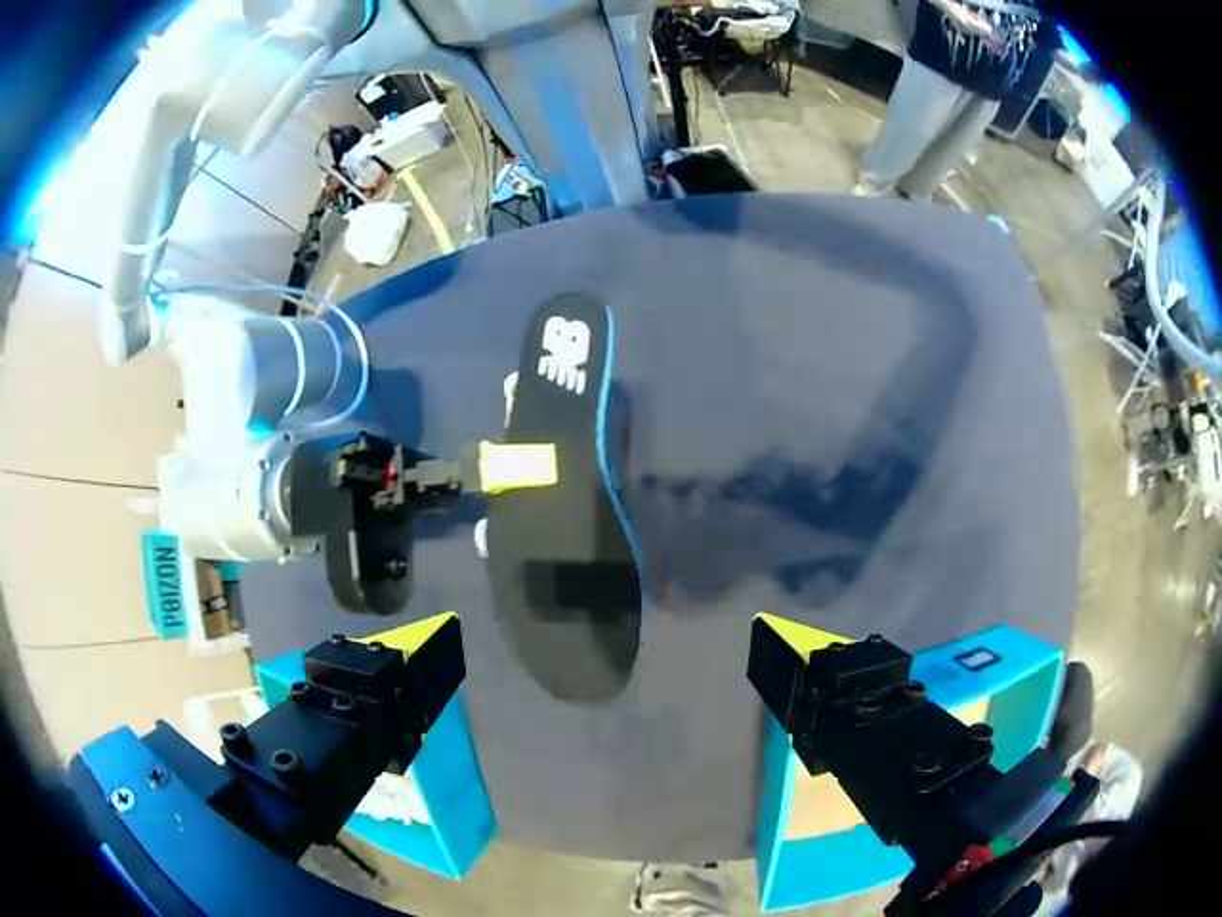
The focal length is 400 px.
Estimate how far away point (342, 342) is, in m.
0.578
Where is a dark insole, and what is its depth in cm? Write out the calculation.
Pixel: (562, 564)
Endpoints: (488, 507), (618, 494)
Span in the image = sqrt((618 - 488)**2 + (507 - 494)**2) = 131 px
True span ~ 7.4 cm
Distance = focal length * true span / span in the image = 400 * 7.4 / 131 = 22.6 cm
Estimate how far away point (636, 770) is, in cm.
41.3
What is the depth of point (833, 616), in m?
0.386
